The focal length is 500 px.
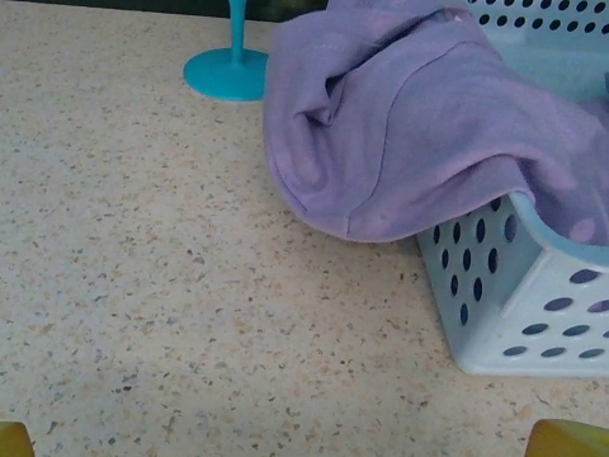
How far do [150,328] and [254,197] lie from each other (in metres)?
0.095

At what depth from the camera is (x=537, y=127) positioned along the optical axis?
0.547 feet

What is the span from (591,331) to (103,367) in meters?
0.175

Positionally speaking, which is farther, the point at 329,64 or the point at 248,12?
the point at 248,12

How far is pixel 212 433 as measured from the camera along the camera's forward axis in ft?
0.552

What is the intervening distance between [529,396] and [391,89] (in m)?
0.131

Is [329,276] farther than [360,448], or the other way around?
[329,276]

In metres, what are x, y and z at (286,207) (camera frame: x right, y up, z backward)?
(-0.010, 0.011, -0.261)

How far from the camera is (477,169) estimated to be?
15.7 centimetres

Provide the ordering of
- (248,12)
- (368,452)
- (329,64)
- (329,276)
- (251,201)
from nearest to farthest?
1. (368,452)
2. (329,64)
3. (329,276)
4. (251,201)
5. (248,12)

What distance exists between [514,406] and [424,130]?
0.112m

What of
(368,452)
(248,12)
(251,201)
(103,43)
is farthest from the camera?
(248,12)

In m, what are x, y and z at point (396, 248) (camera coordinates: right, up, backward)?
(0.045, -0.010, -0.248)

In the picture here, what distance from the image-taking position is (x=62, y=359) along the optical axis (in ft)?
0.592

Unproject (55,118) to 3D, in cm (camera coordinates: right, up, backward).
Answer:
(-15.1, 6.6, -29.5)

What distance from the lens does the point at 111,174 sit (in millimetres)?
263

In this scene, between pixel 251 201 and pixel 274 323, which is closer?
pixel 274 323

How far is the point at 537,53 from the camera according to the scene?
41.2 cm

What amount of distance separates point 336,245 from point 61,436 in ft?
0.474

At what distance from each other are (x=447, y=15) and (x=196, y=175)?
143 mm

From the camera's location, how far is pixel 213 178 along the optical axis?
10.68 inches

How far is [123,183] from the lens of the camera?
25.9cm

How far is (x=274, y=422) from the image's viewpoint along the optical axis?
0.175 metres
